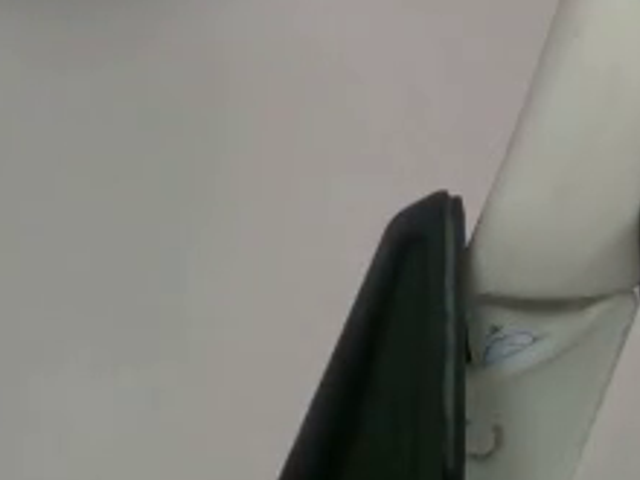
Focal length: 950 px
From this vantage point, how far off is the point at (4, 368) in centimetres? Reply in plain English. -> Looks like 34 cm.
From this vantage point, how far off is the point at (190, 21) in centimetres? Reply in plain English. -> Looks like 41 cm.
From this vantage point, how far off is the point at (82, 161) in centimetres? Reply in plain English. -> Looks like 37 cm.
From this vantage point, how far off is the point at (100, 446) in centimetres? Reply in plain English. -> Looks like 33 cm.
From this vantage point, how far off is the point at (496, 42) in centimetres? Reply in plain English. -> Looks like 43 cm.
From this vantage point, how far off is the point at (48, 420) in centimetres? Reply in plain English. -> Looks like 33 cm.
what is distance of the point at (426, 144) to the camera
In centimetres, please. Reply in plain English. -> About 40 cm.
